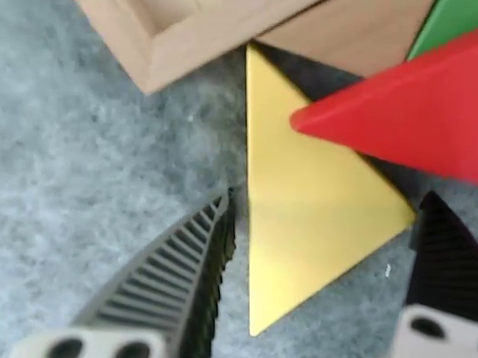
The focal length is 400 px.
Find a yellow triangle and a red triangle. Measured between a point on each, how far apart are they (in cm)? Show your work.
Yellow triangle: pixel (325, 210), depth ≈ 10.6 cm
Red triangle: pixel (467, 112), depth ≈ 8.4 cm
Difference across the image ≈ 3.6 cm
Depth difference = 10.6 - 8.4 = 2.2 cm
Distance = √(difference across the image² + depth difference²) = √(3.6² + 2.2²) = 4.2 cm
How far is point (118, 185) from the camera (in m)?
0.103
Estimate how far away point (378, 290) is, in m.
0.130
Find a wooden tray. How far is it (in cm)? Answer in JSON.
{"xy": [170, 3], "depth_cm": 8.0}
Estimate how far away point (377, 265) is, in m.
0.124
